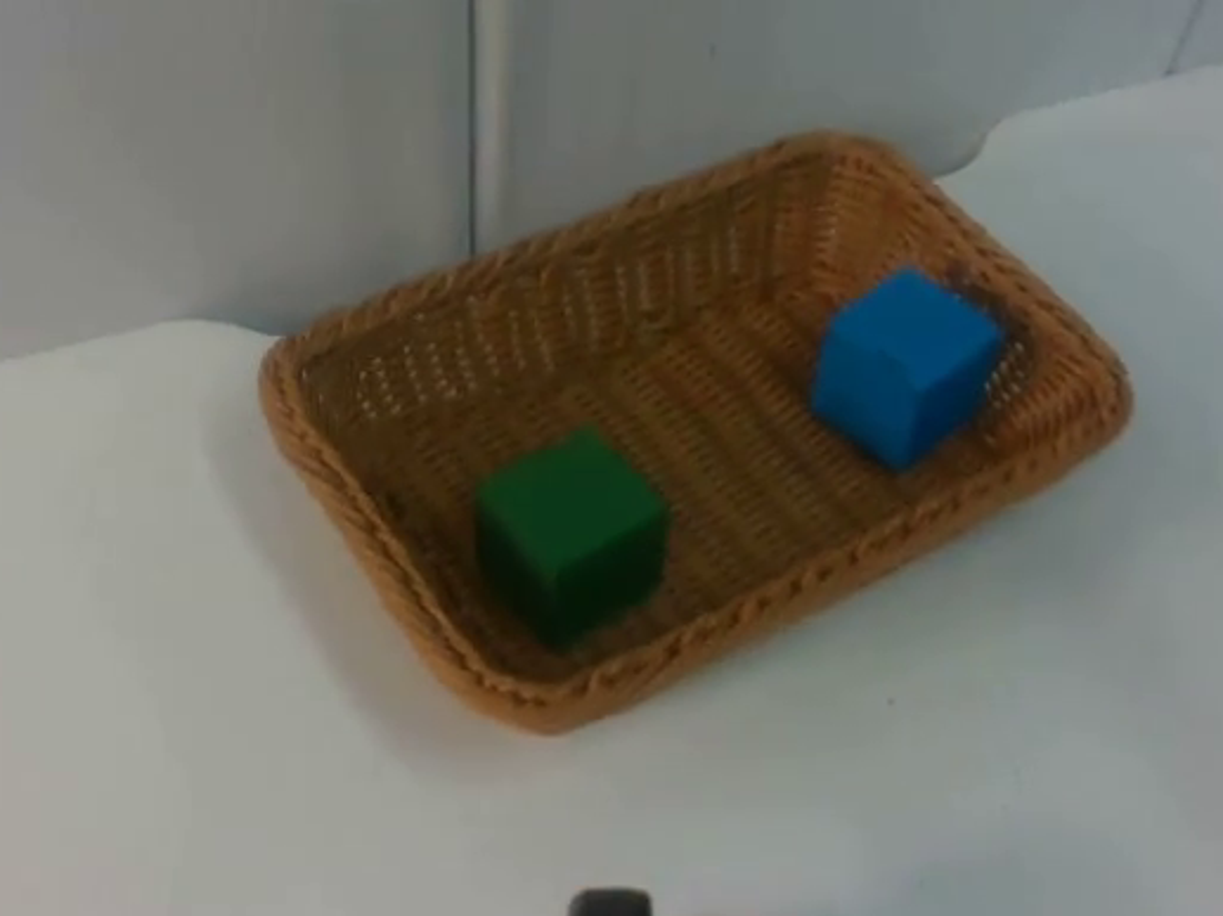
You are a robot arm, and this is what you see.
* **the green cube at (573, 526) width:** 0.068 metres.
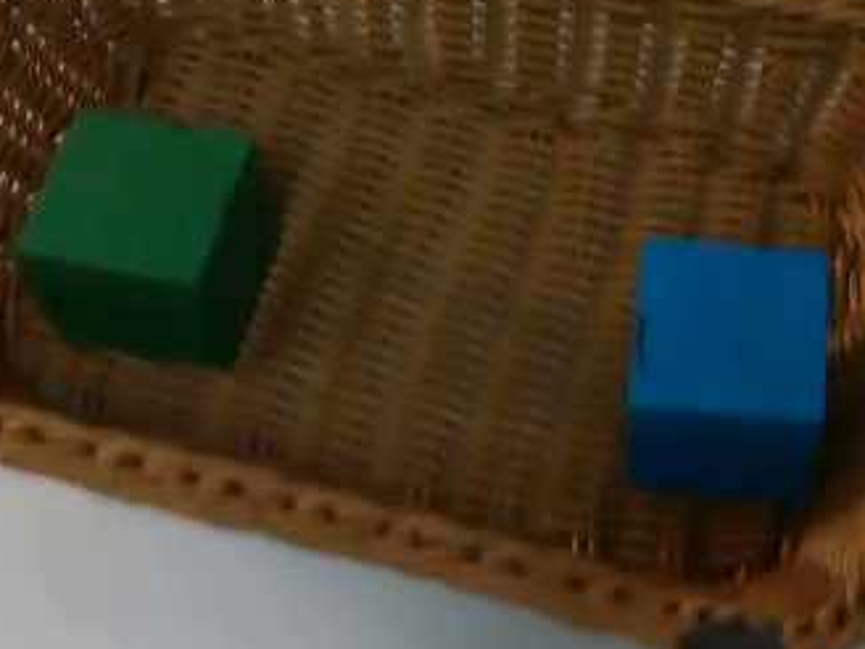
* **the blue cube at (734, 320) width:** 0.047 metres.
